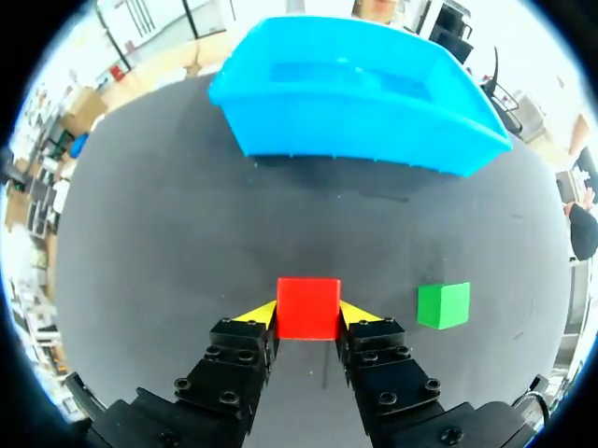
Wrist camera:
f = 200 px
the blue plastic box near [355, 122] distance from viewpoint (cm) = 10.9
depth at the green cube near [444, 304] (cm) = 9.8
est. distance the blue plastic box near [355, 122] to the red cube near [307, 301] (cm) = 10.8
